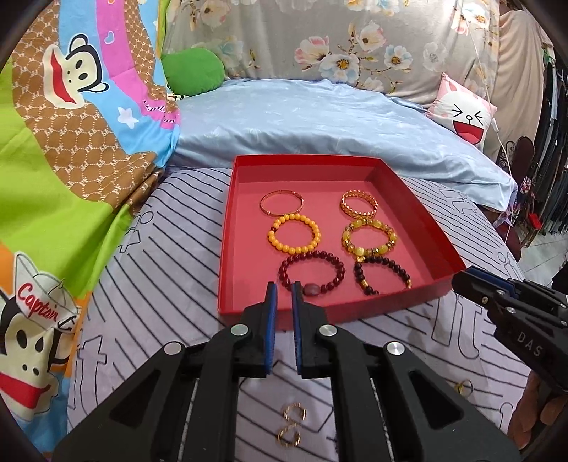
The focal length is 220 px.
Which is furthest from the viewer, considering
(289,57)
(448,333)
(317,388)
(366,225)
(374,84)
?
(374,84)

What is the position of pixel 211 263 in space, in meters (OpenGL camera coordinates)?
(-0.080, -0.035, -0.229)

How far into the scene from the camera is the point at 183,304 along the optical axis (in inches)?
7.52

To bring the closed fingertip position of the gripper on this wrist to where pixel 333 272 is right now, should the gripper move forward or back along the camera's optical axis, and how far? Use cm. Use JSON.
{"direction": "forward", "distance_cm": 9.6}

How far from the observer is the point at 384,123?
578 mm

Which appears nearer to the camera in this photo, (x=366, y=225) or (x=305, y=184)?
(x=366, y=225)

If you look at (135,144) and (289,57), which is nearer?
(135,144)

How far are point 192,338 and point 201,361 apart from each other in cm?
12.7

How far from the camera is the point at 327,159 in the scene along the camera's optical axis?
32.8 cm

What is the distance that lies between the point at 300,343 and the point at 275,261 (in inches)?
6.34

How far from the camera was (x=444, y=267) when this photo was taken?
20.3 centimetres

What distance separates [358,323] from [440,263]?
128 mm

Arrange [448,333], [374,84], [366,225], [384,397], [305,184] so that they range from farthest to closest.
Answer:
[374,84]
[305,184]
[366,225]
[448,333]
[384,397]

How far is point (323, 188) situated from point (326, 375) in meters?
0.304

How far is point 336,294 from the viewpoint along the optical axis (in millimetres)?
207

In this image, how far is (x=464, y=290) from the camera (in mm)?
122

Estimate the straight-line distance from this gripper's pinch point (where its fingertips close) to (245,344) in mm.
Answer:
61

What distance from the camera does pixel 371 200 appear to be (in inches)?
12.44

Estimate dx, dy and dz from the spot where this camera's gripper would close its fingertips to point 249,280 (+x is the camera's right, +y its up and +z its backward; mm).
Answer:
(-35, -16, -85)

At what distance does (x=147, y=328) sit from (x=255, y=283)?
0.400ft

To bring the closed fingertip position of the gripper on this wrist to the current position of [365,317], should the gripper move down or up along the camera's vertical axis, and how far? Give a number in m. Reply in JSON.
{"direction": "down", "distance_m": 0.047}

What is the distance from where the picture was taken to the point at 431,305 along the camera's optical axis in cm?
19.4

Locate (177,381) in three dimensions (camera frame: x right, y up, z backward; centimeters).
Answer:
(-3.3, -4.6, -4.9)

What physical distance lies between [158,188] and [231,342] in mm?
348

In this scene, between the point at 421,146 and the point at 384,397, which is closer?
the point at 384,397

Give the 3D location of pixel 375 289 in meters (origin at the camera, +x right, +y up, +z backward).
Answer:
(0.096, -0.062, -0.210)

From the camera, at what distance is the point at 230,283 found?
0.646ft
